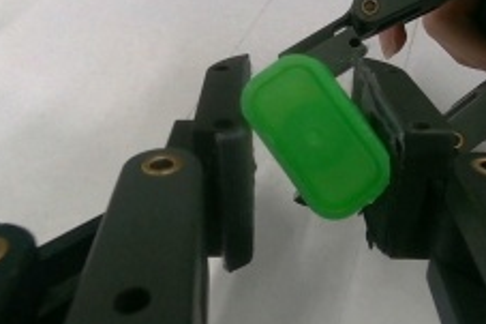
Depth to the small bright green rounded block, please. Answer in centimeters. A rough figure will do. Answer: The small bright green rounded block appears at a camera distance of 9 cm.
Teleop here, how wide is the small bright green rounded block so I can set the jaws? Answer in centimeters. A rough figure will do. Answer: The small bright green rounded block has a width of 2 cm.
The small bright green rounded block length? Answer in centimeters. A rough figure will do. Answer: Measured end to end, the small bright green rounded block is approximately 3 cm.
